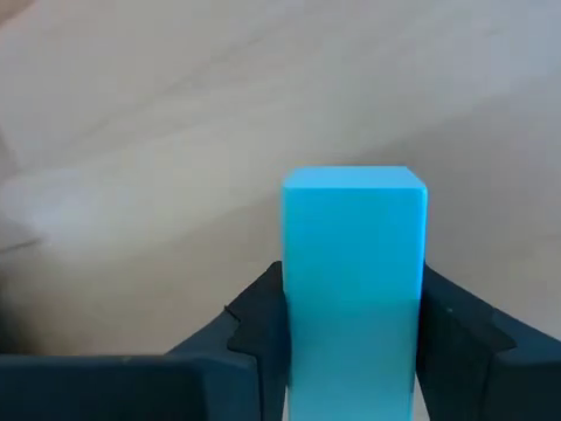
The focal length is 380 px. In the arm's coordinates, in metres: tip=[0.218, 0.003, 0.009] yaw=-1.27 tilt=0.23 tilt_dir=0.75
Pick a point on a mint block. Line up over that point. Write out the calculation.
Mint block: pixel (354, 252)
Spot straight below the gripper: (342, 281)
Error right in the picture ≈ 0.003 m
Error up in the picture ≈ 0.016 m
Picture right, in the arm's axes = (cos(yaw), sin(yaw)) = (cos(-1.27), sin(-1.27)) = (0.296, -0.955)
Picture up, in the arm's axes = (-sin(yaw), cos(yaw)) = (0.955, 0.296)
Move = error right × picture right + error up × picture up = 0.003 × (0.296, -0.955) + 0.016 × (0.955, 0.296) = (0.016, 0.002) m
New position = tip + move = (0.218, 0.003) + (0.016, 0.002) = (0.234, 0.005) m
Length of the move = √(0.016² + 0.002²) = 0.016 m
Lined up to begin with (within 0.02 m)? 0.016 < 0.02, so yes
